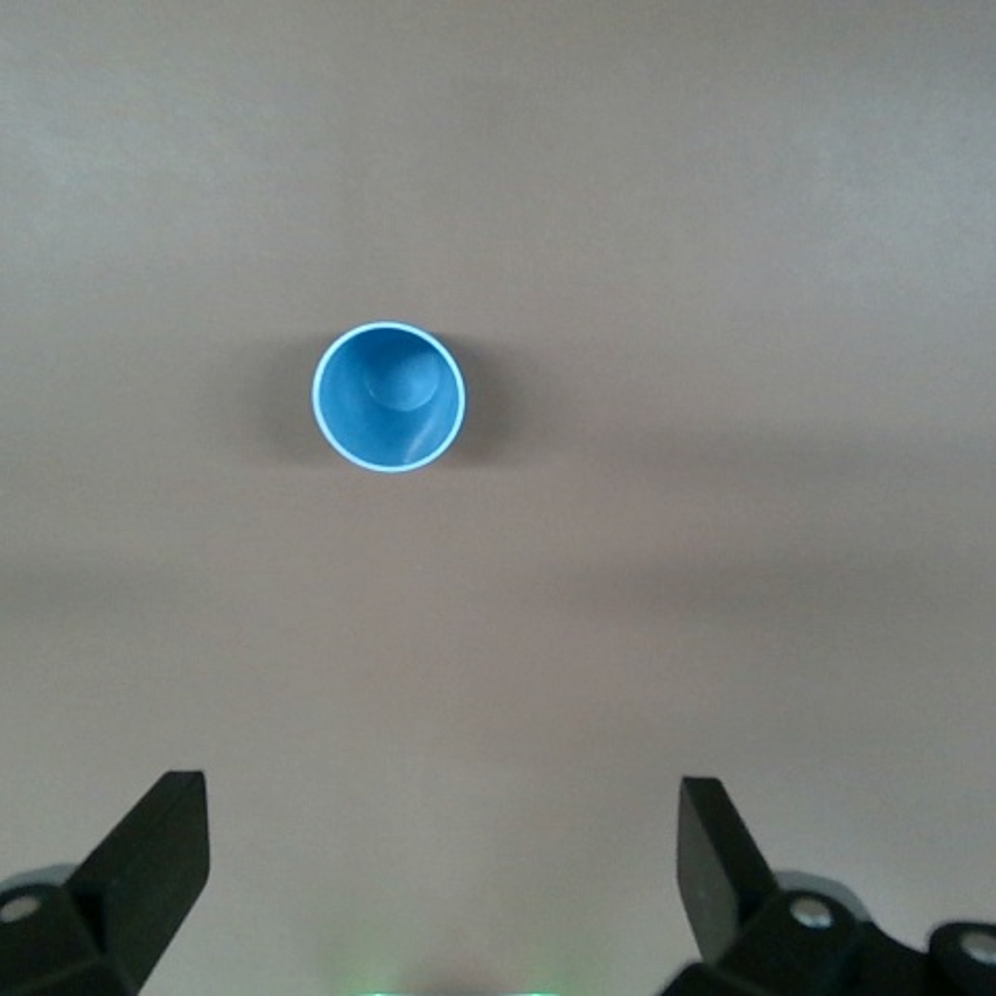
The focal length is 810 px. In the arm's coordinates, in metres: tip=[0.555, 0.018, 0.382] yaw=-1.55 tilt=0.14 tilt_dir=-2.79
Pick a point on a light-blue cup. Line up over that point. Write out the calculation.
Light-blue cup: at (389, 389)
Spot straight below the gripper: (454, 449)
Offset right in the picture: about -0.041 m
Offset up in the picture: about 0.041 m
Picture right, in the arm's axes = (cos(yaw), sin(yaw)) = (cos(-1.55), sin(-1.55)) = (0.021, -1.000)
Picture up, in the arm's axes = (-sin(yaw), cos(yaw)) = (1.000, 0.021)
Move = offset right * picture right + offset up * picture up = -0.041 * (0.021, -1.000) + 0.041 * (1.000, 0.021) = (0.040, 0.042) m
Goal = tip + move = (0.555, 0.018) + (0.040, 0.042) = (0.595, 0.060) m
Distance to move = sqrt(0.040^2 + 0.042^2) = 0.058 m
Lined up already (within 0.02 m)? 0.058 >= 0.02, so no
